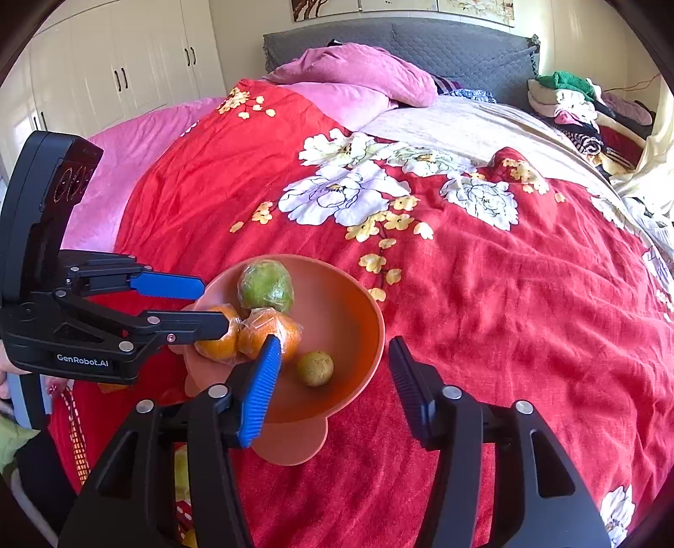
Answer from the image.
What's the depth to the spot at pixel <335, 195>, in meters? Roughly 0.295m.
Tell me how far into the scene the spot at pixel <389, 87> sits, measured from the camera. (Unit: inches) Depth: 26.8in.
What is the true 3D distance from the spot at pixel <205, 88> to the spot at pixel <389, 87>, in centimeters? The distance is about 232.6cm.
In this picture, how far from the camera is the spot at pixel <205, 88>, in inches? Its depth is about 73.9in.
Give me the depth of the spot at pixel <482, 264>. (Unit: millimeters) Around 199mm.
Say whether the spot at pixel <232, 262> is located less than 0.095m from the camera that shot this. no
